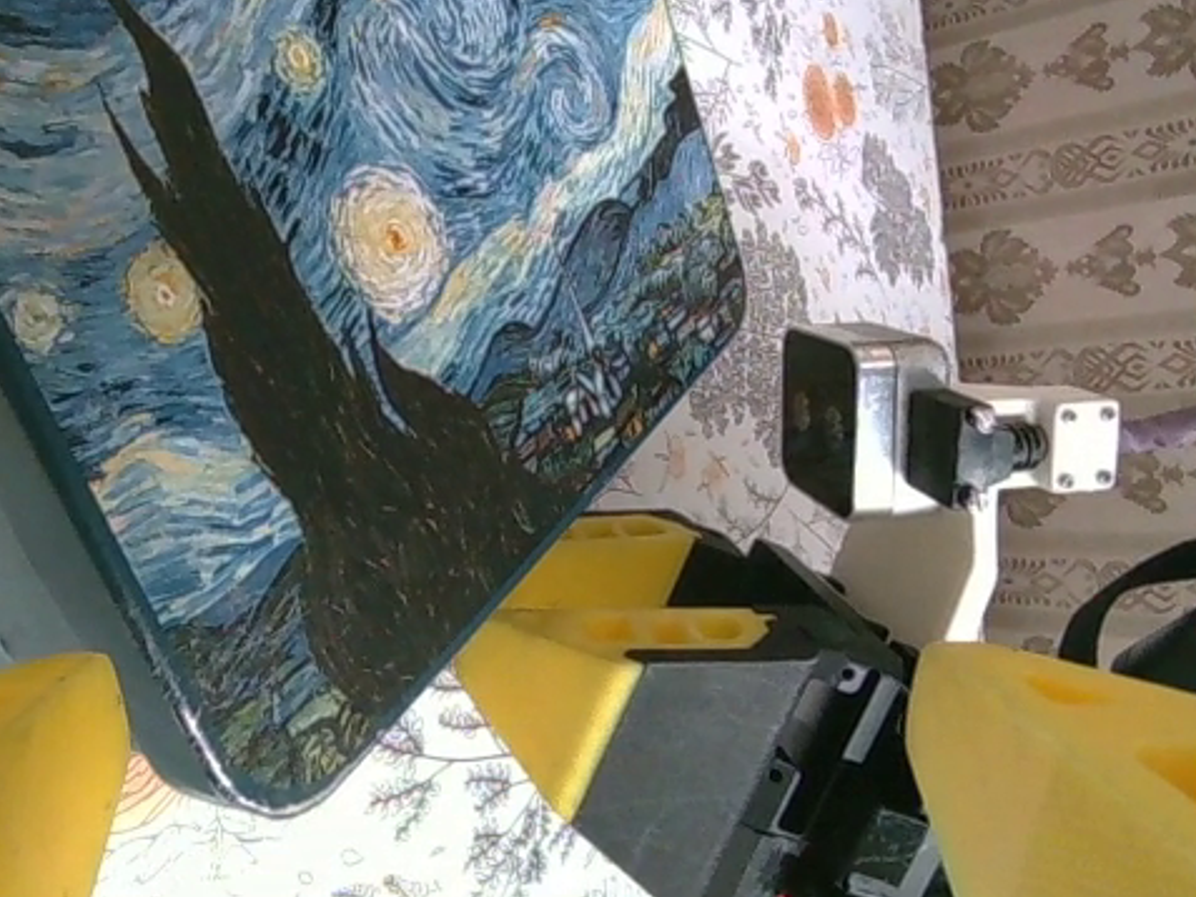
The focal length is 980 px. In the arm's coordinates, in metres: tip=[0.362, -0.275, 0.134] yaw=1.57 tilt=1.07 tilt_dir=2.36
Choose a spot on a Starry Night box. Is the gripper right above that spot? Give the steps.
Starry Night box: at (317, 184)
Spot straight below the gripper: (254, 665)
Offset right in the image ≈ 0.007 m
Offset up in the image ≈ 0.064 m
Image right, in the arm's axes = (cos(yaw), sin(yaw)) = (cos(1.57), sin(1.57)) = (0.001, 1.000)
Image up, in the arm's axes = (-sin(yaw), cos(yaw)) = (-1.000, 0.001)
Move = offset right × image right + offset up × image up = 0.007 × (0.001, 1.000) + 0.064 × (-1.000, 0.001) = (-0.064, 0.007) m
New position = tip + move = (0.362, -0.275) + (-0.064, 0.007) = (0.298, -0.268) m
Distance to move = √((-0.064)² + 0.007²) = 0.064 m
Lined up (within 0.02 m)? 0.064 ≥ 0.02, so no
